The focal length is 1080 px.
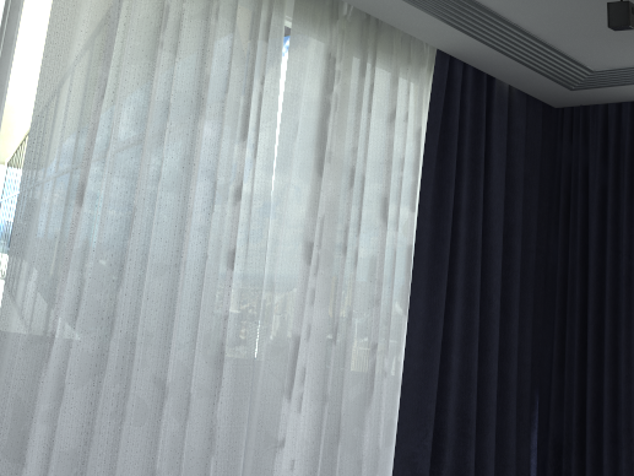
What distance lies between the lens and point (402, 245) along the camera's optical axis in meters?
4.82

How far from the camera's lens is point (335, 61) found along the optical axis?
4.39 meters

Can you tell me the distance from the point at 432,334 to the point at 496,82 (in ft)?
4.33

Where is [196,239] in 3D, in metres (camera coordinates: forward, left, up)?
(3.90, 0.43, 0.00)

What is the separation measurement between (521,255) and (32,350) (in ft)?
9.65

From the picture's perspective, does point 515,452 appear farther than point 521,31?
Yes

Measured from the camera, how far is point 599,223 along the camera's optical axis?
18.1 ft

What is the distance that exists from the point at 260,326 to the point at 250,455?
457 millimetres

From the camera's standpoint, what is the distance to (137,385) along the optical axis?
3.72m

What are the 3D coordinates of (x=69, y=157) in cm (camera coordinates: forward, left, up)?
(345, 79, 25)

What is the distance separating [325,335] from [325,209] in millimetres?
503

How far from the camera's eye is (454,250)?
5.07 m

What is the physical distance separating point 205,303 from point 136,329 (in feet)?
1.16

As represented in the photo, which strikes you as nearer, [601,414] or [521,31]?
[521,31]

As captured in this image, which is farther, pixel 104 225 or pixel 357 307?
pixel 357 307

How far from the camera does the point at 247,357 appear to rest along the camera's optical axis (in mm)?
4072

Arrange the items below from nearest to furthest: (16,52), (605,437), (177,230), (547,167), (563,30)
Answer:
(16,52)
(177,230)
(563,30)
(605,437)
(547,167)

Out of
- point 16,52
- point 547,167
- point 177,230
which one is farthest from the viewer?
point 547,167

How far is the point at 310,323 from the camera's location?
432cm

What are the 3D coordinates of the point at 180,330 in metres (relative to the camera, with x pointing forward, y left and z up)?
(3.86, 0.47, -0.31)

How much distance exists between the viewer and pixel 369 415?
455 cm

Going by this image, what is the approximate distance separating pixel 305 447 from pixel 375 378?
0.50m

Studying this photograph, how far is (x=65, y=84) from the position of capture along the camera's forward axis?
3.45 metres
